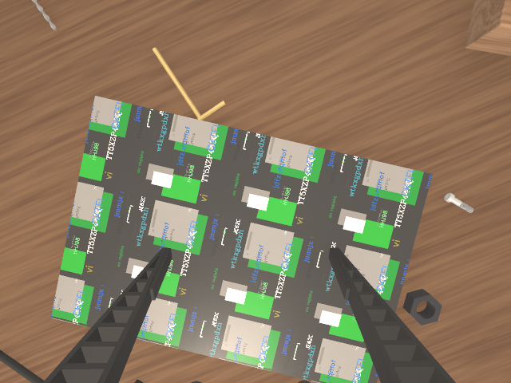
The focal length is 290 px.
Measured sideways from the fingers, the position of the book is 1.0 centimeters left.
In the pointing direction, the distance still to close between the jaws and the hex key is 5.6 centimeters.
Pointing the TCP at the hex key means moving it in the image up.
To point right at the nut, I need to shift 12.3 centimeters right and 4.6 centimeters down.
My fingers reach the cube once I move 14.4 centimeters right, 13.1 centimeters up and 4.2 centimeters forward.
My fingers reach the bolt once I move 14.1 centimeters right, 2.5 centimeters up and 2.0 centimeters forward.
